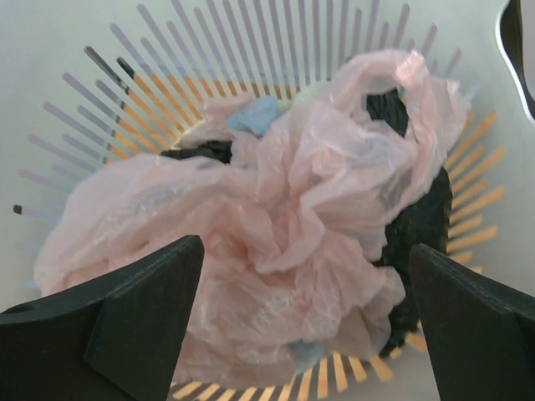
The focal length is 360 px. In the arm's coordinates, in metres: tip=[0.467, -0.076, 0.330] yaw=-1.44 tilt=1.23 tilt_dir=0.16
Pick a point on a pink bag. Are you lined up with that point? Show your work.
Pink bag: pixel (288, 210)
Spot straight below the gripper: (308, 259)
Offset right in the image: about -0.011 m
Offset up in the image: about 0.025 m
Image right, in the arm's axes = (cos(yaw), sin(yaw)) = (cos(-1.44), sin(-1.44)) = (0.130, -0.991)
Image up, in the arm's axes = (-sin(yaw), cos(yaw)) = (0.991, 0.130)
Move = offset right * image right + offset up * image up = -0.011 * (0.130, -0.991) + 0.025 * (0.991, 0.130) = (0.023, 0.014) m
New position = tip + move = (0.467, -0.076) + (0.023, 0.014) = (0.490, -0.062) m
Distance to move = sqrt(0.023^2 + 0.014^2) = 0.027 m
Lined up (within 0.02 m)? 0.027 >= 0.02, so no
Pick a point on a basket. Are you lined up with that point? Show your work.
Basket: pixel (48, 98)
Spot straight below the gripper: (308, 259)
Offset right in the image: about -0.199 m
Offset up in the image: about 0.127 m
Image right, in the arm's axes = (cos(yaw), sin(yaw)) = (cos(-1.44), sin(-1.44)) = (0.130, -0.991)
Image up, in the arm's axes = (-sin(yaw), cos(yaw)) = (0.991, 0.130)
Move = offset right * image right + offset up * image up = -0.199 * (0.130, -0.991) + 0.127 * (0.991, 0.130) = (0.100, 0.214) m
New position = tip + move = (0.467, -0.076) + (0.100, 0.214) = (0.567, 0.138) m
Distance to move = sqrt(0.100^2 + 0.214^2) = 0.236 m
Lined up (within 0.02 m)? 0.236 >= 0.02, so no
